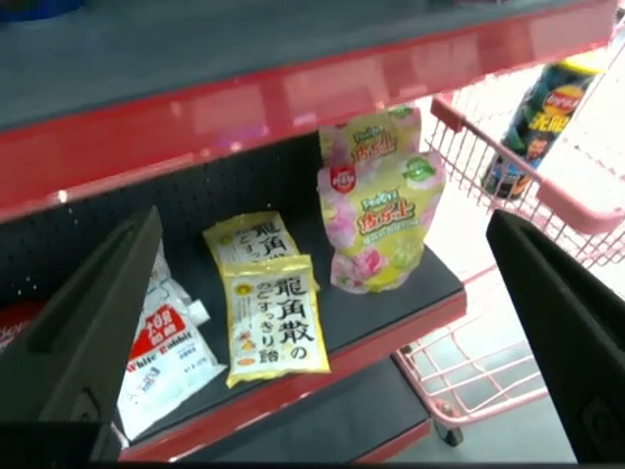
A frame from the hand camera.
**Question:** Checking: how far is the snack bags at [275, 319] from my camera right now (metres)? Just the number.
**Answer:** 0.583

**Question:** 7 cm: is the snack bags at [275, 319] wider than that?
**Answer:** Yes.

